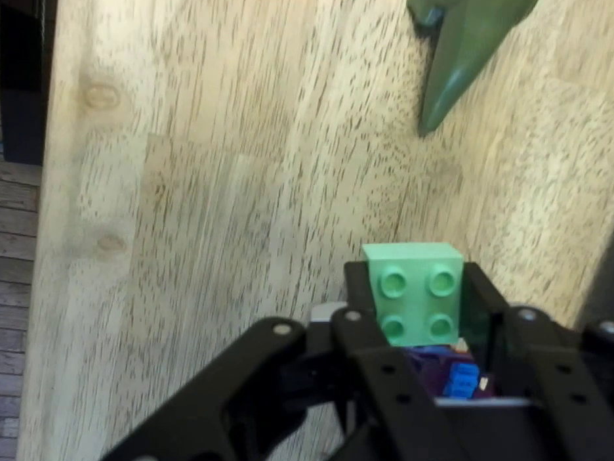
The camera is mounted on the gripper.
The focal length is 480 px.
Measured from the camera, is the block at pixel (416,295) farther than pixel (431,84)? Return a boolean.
false

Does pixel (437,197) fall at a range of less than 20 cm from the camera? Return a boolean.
false

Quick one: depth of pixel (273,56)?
22.8 cm, roughly.

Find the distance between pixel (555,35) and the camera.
The depth is 24.6 cm.

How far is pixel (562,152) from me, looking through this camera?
26.3 cm.

